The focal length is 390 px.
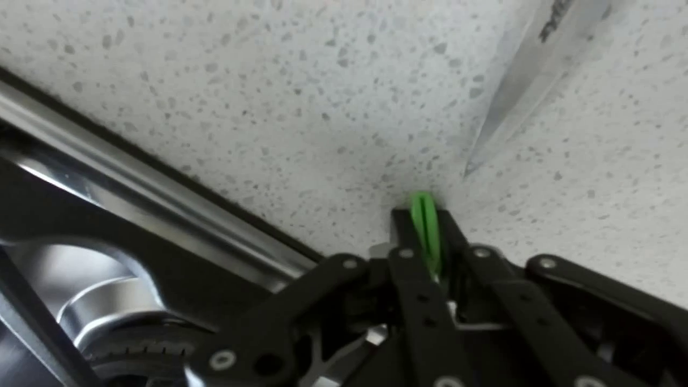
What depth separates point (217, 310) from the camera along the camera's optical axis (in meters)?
0.140

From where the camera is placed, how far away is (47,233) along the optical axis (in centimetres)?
11.7

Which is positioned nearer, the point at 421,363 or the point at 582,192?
the point at 421,363

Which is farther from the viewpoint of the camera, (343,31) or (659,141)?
(659,141)

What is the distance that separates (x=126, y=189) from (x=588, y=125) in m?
0.170

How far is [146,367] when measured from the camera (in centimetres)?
21.5

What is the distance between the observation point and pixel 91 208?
0.410 feet

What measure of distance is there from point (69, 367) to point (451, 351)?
155 mm

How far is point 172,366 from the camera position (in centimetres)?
21.7

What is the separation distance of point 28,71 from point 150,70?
0.125 feet

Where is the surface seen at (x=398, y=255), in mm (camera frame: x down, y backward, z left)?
(19, -126, -16)

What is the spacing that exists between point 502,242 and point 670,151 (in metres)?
0.073

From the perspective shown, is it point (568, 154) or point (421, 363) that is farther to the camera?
point (568, 154)

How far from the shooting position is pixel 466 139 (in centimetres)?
14.8

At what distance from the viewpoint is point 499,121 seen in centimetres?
14.0

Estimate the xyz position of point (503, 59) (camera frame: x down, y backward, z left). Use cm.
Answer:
(-4.4, -12.9, -5.1)

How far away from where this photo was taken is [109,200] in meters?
0.141

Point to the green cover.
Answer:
(427, 237)
